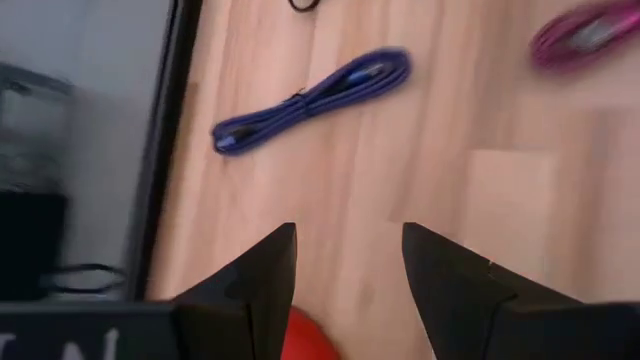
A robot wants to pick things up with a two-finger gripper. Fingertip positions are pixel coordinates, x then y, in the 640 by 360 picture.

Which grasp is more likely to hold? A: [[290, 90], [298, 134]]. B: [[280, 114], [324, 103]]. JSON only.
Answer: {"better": "A", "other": "too_narrow"}

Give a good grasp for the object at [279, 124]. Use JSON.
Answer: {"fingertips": [[284, 82], [311, 143]]}

